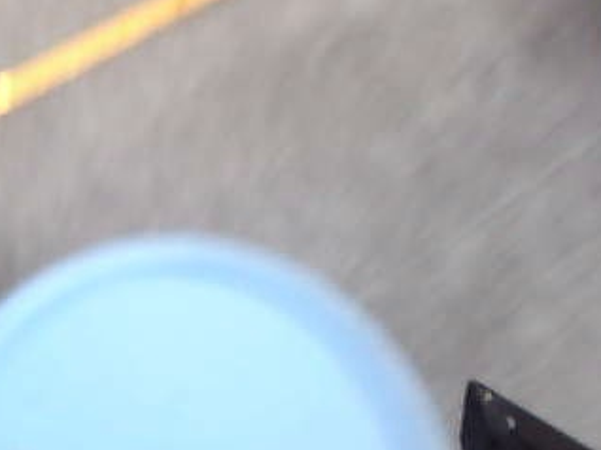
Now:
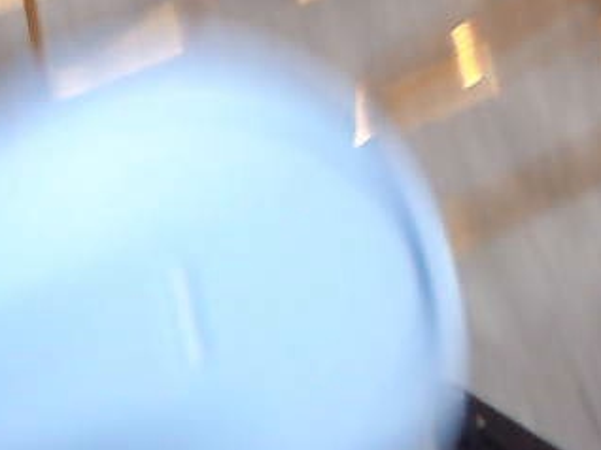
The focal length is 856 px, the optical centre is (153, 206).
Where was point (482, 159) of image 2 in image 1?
out of view
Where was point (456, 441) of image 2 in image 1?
on the gripper
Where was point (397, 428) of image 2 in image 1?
moved
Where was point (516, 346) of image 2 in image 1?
[403, 11]
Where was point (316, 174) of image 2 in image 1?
moved
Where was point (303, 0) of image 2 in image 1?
out of view
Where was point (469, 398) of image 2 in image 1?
on the gripper
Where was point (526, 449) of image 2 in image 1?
on the gripper
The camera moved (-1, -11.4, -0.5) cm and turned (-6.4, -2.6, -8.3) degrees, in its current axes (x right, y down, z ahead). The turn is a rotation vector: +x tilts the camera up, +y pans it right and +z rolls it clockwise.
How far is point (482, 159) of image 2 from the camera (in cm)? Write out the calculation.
Same point in image 1: out of view, so can't triangulate
Depth ≈ 26.2 cm
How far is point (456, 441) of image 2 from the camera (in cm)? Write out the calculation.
Same point in image 1: it moves with the camera, so can't triangulate
Depth ≈ 11.5 cm
